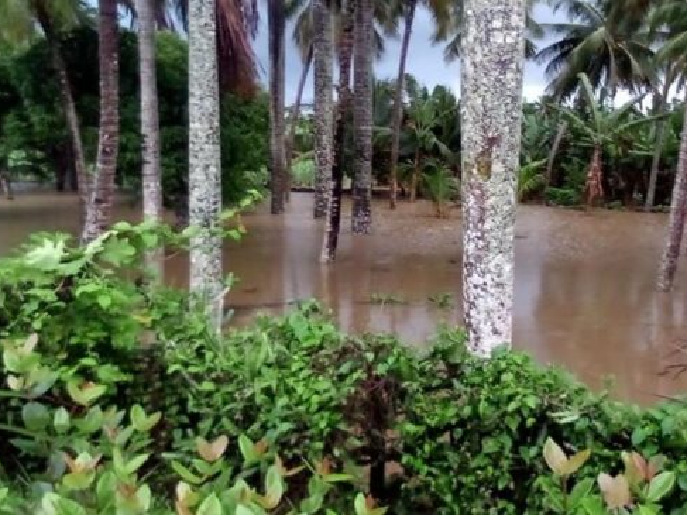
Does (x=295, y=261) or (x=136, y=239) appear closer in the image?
(x=136, y=239)

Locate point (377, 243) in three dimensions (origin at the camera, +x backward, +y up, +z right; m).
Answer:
(-16.92, 0.30, 0.73)

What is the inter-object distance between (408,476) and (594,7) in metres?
30.0

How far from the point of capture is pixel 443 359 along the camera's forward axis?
3.49 metres

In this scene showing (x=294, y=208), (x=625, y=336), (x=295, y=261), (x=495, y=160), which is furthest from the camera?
(x=294, y=208)

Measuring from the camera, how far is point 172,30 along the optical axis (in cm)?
1940

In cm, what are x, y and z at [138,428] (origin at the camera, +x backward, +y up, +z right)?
(-252, -54, -64)

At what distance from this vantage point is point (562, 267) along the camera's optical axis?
1450 cm

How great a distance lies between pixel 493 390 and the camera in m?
3.30

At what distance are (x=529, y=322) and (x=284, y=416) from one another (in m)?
7.70

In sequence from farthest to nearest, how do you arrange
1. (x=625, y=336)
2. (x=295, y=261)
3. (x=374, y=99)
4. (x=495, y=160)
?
(x=374, y=99)
(x=295, y=261)
(x=625, y=336)
(x=495, y=160)

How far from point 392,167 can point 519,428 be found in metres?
21.6

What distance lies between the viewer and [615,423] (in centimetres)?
310

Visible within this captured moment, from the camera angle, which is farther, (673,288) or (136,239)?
(673,288)

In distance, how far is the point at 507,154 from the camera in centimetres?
505

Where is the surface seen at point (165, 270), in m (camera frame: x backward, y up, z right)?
(-13.20, -0.21, -2.94)

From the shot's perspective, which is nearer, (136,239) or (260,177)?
(136,239)

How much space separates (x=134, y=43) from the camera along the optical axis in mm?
16059

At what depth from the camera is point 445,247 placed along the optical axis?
16.7 metres

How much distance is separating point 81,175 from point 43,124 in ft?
5.27

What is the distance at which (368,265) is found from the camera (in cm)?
1435

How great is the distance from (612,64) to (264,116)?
1678 cm

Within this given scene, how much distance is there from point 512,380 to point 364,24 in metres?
14.3
